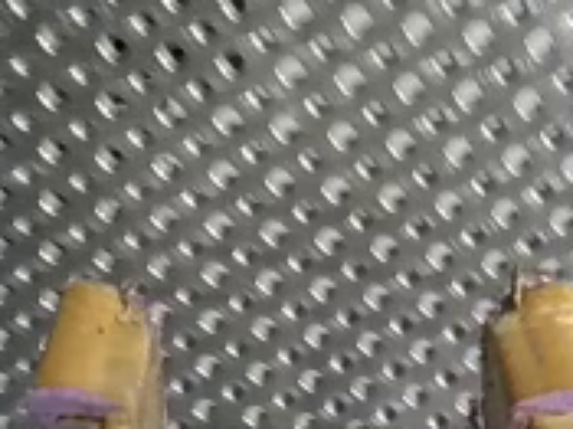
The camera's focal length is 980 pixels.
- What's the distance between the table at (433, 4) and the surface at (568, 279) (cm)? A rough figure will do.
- 11 cm
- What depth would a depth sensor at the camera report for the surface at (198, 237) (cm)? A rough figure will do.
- 35 cm
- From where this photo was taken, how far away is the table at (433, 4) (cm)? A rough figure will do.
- 31 cm
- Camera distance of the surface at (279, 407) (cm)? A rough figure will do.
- 38 cm
